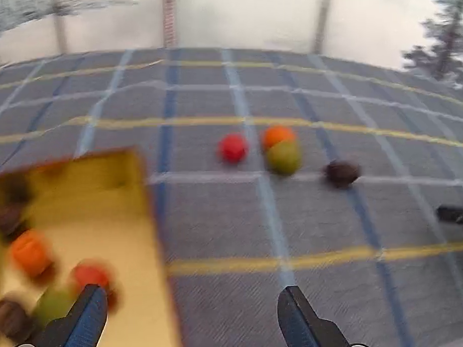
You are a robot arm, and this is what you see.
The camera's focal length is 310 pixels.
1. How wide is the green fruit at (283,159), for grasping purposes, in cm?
3.8 cm wide.
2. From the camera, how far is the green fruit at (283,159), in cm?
Around 30.4 cm.
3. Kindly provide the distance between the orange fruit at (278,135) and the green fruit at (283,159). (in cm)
3.9 cm or so.
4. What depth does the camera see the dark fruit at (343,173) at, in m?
0.300 m or so.
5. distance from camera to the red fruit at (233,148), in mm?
I'd say 325 mm.
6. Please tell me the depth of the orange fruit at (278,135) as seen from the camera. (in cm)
Looks like 32.8 cm.
